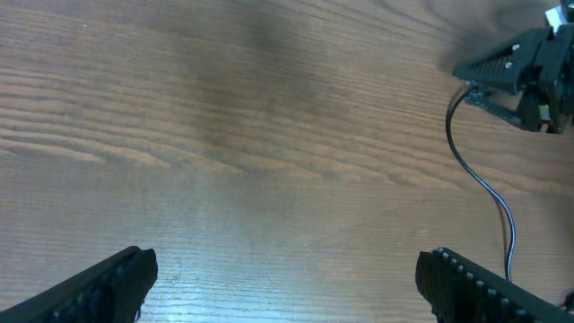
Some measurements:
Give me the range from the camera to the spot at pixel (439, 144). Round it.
~14 in

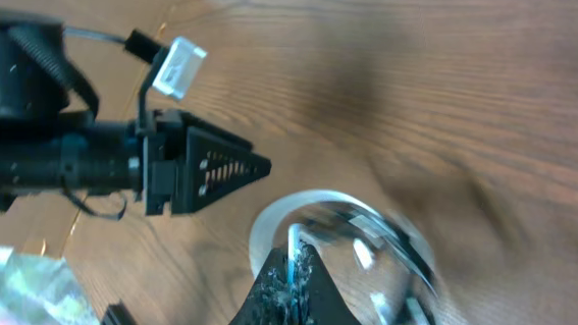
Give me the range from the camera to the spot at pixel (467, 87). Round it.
~13 in

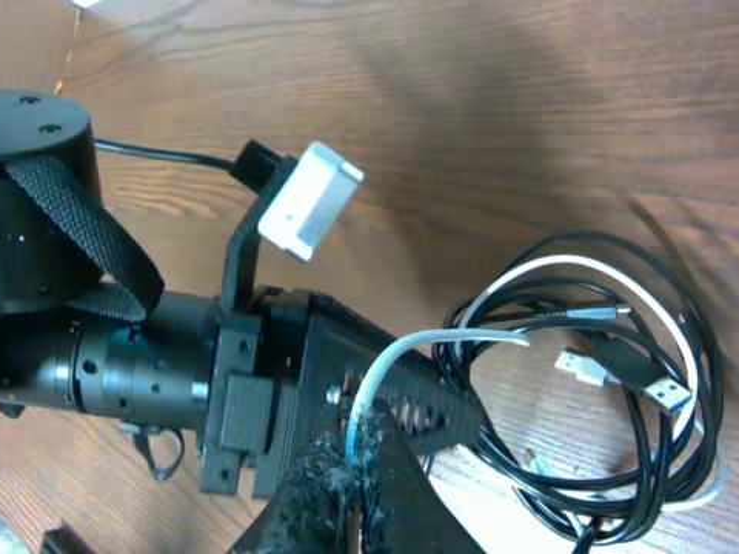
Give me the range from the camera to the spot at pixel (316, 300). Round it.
~8 in

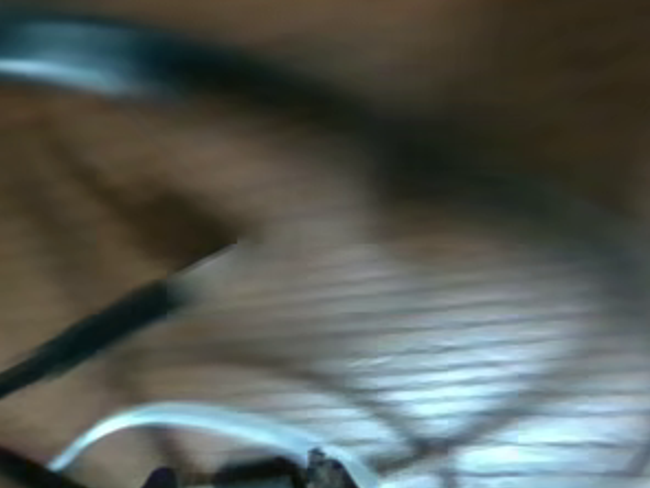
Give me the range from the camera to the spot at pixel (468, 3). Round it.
~5 in

